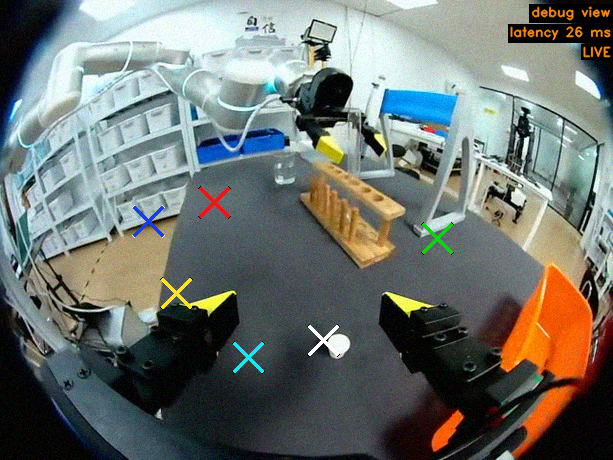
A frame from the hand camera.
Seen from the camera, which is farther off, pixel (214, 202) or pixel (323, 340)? For pixel (214, 202) versus pixel (323, 340), the deeper object is pixel (214, 202).
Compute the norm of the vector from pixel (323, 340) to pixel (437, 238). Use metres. The straight-line distance between pixel (323, 340) and pixel (437, 238) is 0.29 m.
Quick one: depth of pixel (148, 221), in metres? The range from the camera to pixel (148, 221) is 1.84 m.
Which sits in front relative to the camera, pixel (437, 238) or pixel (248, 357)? Of pixel (437, 238) and pixel (248, 357), the shallower in depth is pixel (248, 357).
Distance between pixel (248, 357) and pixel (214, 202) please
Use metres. The distance of pixel (248, 357) from pixel (214, 202) is about 0.40 m.
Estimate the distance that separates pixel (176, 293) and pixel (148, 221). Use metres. Straight-line distance, pixel (176, 293) to pixel (148, 221): 2.35 m.
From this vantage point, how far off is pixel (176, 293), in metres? Pixel (176, 293) appears at a camera distance of 0.24 m.
